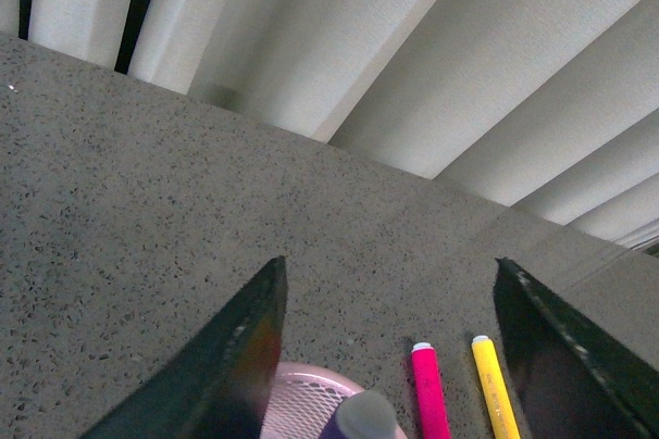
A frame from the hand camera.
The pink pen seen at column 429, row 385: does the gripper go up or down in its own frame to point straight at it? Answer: down
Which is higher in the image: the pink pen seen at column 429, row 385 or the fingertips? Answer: the fingertips
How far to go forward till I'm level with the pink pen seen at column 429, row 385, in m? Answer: 0.098
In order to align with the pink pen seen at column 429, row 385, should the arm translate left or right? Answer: right
